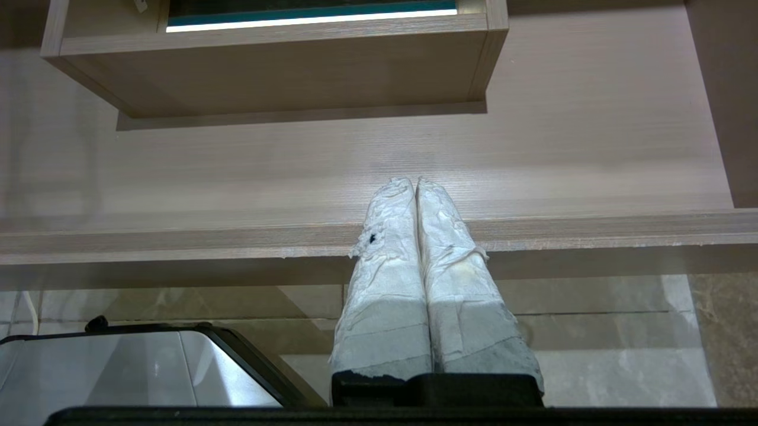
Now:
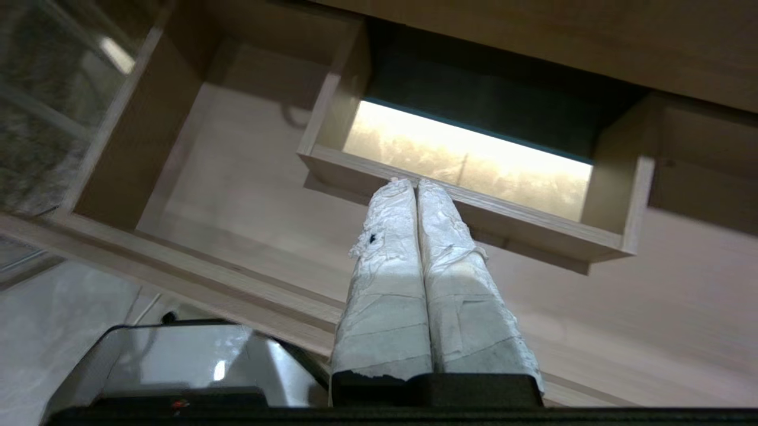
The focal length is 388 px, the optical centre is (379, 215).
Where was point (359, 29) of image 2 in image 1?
out of view
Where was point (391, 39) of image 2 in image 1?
out of view
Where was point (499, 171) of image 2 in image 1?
hidden
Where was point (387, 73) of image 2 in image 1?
out of view
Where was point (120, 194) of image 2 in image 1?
out of view
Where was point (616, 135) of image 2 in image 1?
out of view
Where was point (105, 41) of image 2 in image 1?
out of view
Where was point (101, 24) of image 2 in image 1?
out of view
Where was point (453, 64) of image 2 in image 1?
out of view
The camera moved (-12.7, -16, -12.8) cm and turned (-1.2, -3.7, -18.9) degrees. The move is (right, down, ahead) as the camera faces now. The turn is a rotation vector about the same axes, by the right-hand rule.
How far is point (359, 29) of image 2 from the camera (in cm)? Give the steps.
Same point in image 1: out of view, so can't triangulate
Estimated depth ~ 52.0 cm
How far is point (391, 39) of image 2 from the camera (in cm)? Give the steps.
Same point in image 1: out of view, so can't triangulate
Estimated depth ~ 66.8 cm
